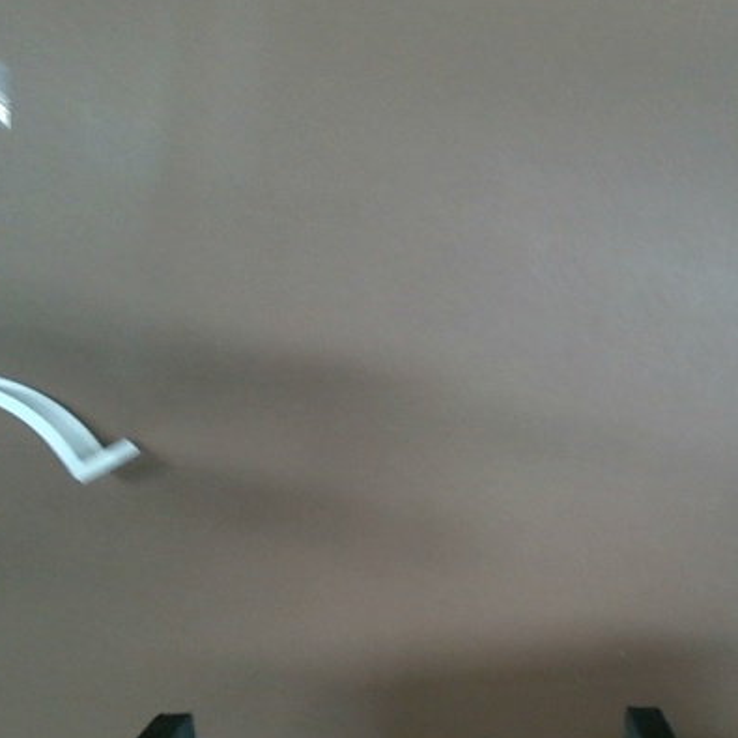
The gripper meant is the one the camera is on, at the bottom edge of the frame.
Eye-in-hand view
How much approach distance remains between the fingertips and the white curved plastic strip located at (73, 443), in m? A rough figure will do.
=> The forward distance from the fingertips along the gripper's axis to the white curved plastic strip located at (73, 443) is 0.23m.
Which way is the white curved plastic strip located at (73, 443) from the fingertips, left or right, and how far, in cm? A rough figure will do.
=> The lateral offset of the white curved plastic strip located at (73, 443) from the gripper fingertips is 20cm left.
